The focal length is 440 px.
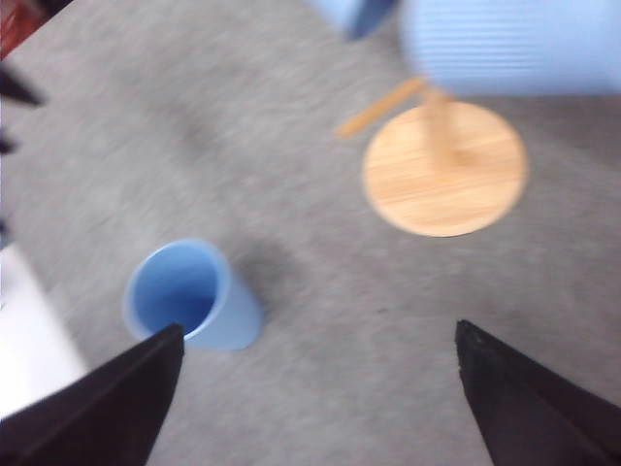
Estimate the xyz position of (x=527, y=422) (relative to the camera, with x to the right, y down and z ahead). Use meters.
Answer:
(0.042, 0.038, 0.089)

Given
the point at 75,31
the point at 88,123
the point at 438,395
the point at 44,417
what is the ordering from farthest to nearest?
1. the point at 75,31
2. the point at 88,123
3. the point at 438,395
4. the point at 44,417

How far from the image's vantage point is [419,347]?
37.4 centimetres

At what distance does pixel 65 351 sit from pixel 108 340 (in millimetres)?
51

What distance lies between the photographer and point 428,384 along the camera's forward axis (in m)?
0.360

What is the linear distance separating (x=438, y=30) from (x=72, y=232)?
0.489 meters

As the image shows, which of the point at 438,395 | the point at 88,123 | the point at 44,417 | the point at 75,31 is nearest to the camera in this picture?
the point at 44,417

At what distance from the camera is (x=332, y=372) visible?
385 millimetres

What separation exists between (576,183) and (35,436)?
0.435 meters

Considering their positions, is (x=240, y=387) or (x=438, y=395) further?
(x=240, y=387)

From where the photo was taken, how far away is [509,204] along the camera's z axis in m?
0.405

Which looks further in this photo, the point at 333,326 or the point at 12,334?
the point at 12,334

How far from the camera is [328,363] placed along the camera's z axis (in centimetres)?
38.9

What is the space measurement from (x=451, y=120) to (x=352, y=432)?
307 millimetres

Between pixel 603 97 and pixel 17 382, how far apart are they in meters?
0.660

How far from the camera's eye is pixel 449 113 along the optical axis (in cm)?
44.8

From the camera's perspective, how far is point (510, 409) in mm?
95

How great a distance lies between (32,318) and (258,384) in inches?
11.29

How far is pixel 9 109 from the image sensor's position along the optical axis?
2.210 feet

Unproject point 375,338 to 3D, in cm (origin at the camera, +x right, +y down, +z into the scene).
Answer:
(4.9, 9.4, 38.7)

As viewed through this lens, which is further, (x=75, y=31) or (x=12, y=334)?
(x=75, y=31)

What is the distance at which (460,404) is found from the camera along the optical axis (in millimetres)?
349

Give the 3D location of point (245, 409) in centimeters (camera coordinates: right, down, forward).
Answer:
(-6.6, 15.8, 39.1)
